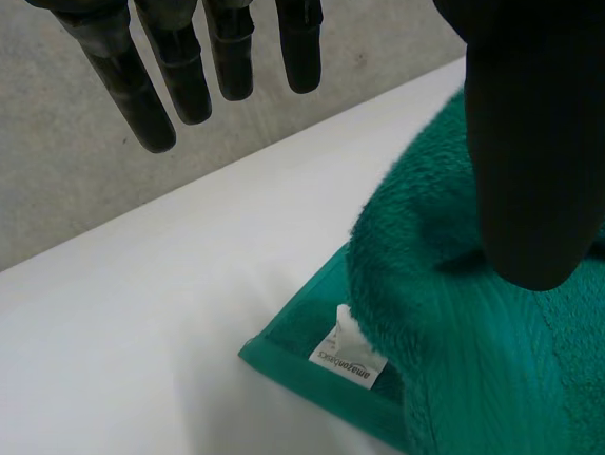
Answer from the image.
Operator: For this image, is the camera closer to the spot at (14, 385) or not, when compared with the spot at (207, 408)? True or false?
Robot: False.
Operator: For this image, is the camera closer to the spot at (221, 406) or not, when compared with the spot at (210, 56)? True or false?
Robot: True.
Operator: For this image, is the camera closer to the spot at (213, 168) or not, when compared with the spot at (34, 313)? True or false?
Robot: False.
Operator: What's the distance from my viewpoint to the spot at (408, 79) in cm? Leave out the unit.
Robot: 78.6
Operator: Please compute the straight-line distance between the spot at (221, 406) and the spot at (14, 385). Use cm. Leave out the unit.
Robot: 21.0
